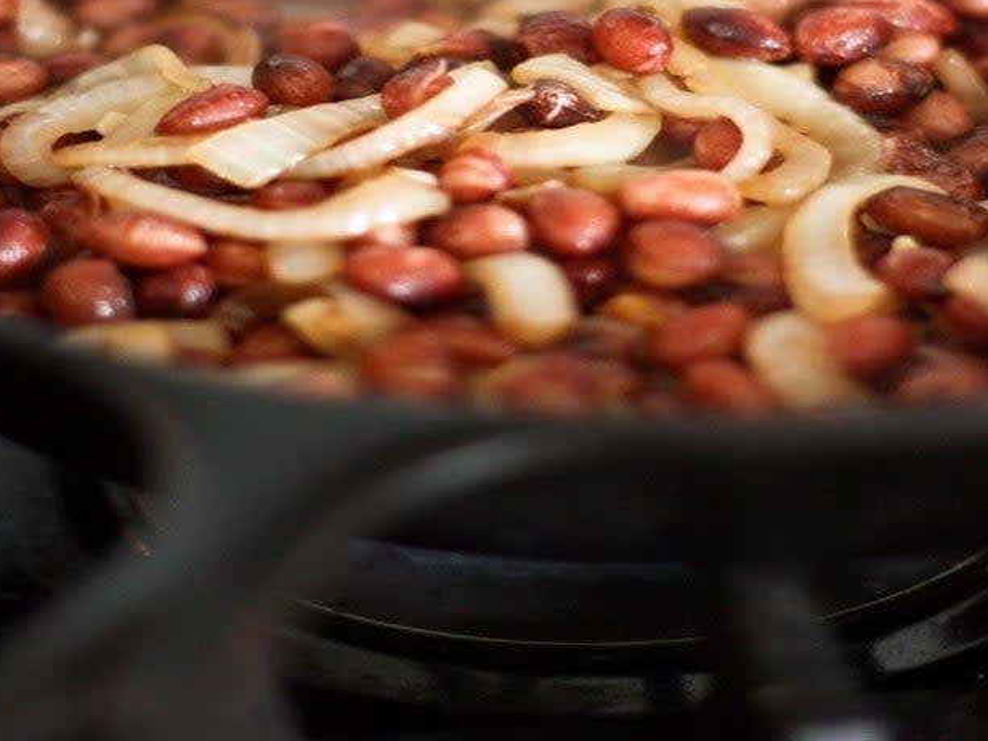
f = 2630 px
1. What is the maximum extent of the cooked bean near (143,239) (millimetres)?
15 mm.
2. Along the viewing direction, how far away is the cooked bean near (143,239) (millimetres)?
307 mm.
